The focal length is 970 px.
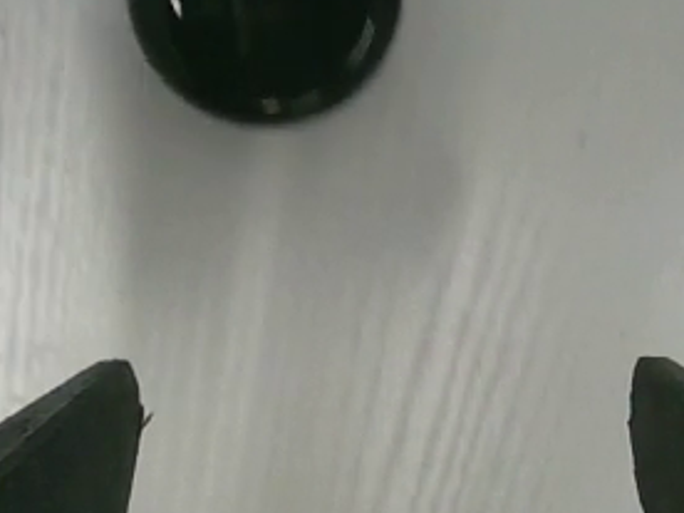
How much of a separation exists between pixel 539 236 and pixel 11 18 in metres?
0.113

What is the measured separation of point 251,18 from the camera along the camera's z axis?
6.73 inches

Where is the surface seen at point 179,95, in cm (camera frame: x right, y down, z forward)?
(-3.1, -3.1, 18.9)

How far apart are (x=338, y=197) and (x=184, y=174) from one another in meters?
0.031

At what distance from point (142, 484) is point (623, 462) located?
109 millimetres

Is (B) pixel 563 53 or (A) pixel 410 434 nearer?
(B) pixel 563 53

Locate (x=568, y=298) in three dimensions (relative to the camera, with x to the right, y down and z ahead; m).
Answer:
(0.050, 0.009, 0.209)

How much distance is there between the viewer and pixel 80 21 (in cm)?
18.3

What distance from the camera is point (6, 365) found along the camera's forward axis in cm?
20.1

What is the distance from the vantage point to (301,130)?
19.3 centimetres

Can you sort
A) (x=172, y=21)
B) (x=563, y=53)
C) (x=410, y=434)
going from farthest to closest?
(x=410, y=434) > (x=563, y=53) > (x=172, y=21)

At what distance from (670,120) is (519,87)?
3.4cm

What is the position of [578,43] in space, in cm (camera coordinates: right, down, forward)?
(4.8, -4.3, 19.3)

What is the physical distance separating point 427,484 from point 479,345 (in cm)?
3.5

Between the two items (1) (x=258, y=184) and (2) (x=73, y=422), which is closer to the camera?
(2) (x=73, y=422)

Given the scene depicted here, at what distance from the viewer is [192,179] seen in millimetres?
194

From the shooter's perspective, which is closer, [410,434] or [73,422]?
[73,422]

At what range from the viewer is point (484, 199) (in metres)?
0.201

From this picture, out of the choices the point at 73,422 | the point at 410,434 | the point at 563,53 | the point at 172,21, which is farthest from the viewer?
the point at 410,434

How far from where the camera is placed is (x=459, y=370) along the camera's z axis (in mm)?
212

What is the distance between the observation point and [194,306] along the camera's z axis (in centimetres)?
20.1

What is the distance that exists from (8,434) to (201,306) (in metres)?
0.088

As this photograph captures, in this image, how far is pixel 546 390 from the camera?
215 millimetres
